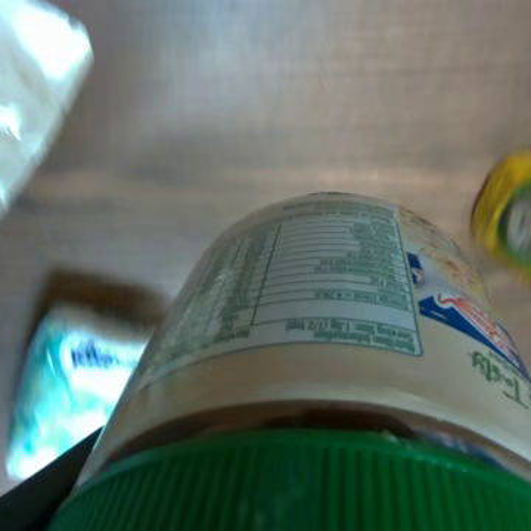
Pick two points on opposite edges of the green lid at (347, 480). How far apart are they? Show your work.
Actual span ≈ 5.1 cm
Endpoints: (90, 480), (522, 480)
Span in the image = 522 − 90 = 432 px
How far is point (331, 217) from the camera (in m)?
0.089
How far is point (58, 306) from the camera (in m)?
0.206
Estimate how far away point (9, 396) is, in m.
0.214
